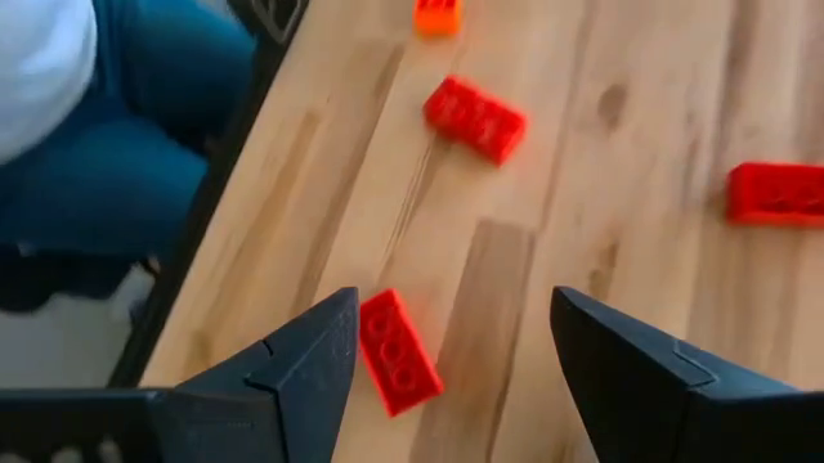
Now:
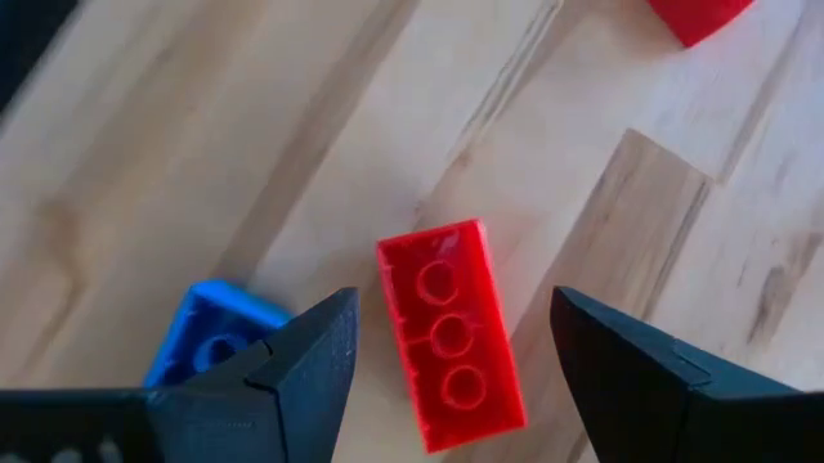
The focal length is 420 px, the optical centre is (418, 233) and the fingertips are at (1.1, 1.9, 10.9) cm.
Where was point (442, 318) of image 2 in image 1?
[385, 343]
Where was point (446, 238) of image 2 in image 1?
[379, 302]
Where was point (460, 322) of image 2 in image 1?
[395, 344]
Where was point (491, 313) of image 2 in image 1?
[409, 335]
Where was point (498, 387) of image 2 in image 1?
[422, 375]
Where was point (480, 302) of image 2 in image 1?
[403, 331]
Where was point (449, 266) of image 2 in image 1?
[383, 315]
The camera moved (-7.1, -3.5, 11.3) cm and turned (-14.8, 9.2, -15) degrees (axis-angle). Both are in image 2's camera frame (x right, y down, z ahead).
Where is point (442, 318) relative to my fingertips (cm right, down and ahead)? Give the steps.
In image 1: (385, 343)
Lens distortion: small
Without the rotation = (385, 343) rotated by (14.8, -9.2, 15) degrees = (305, 214)
Parallax in x = 305 - 442 = -137 px
Pixels from centre = 305 - 418 = -113 px
Depth = (focal length * move right - pixels from centre * move ahead) / parallax = (420 * (-7.1) - (-113) * 11.3) / (-137) = (-2982 - (-1276.9)) / (-137) = -1705.1 / (-137) = 12.4 cm
Right of the camera = (x - centre x) * depth / focal length = (442 - 418) * 12.4 / 420 = 0.7 cm
Down from the camera = (y - centre y) * depth / focal length = (318 - 233) * 12.4 / 420 = 2.5 cm
Offset = (right, down, depth) - fingertips = (0.7, 2.5, 12.4) - (1.1, 1.9, 10.9) = (-0.4, 0.6, 1.5) cm
Would the fingertips close on that exact spot? maybe
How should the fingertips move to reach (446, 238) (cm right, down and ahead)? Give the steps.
In image 1: (379, 302)
Lens distortion: small
Without the rotation = (379, 302) rotated by (14.8, -9.2, 15) degrees = (307, 172)
Parallax in x = 307 - 446 = -139 px
Pixels from centre = 307 - 418 = -111 px
Depth = (focal length * move right - pixels from centre * move ahead) / parallax = (420 * (-7.1) - (-111) * 11.3) / (-139) = (-2982 - (-1254.3)) / (-139) = -1727.7 / (-139) = 12.4 cm
Right of the camera = (x - centre x) * depth / focal length = (446 - 418) * 12.4 / 420 = 0.8 cm
Down from the camera = (y - centre y) * depth / focal length = (238 - 233) * 12.4 / 420 = 0.1 cm
Offset = (right, down, depth) - fingertips = (0.8, 0.1, 12.4) - (1.1, 1.9, 10.9) = (-0.3, -1.8, 1.5) cm
Would the fingertips close on that exact spot? no
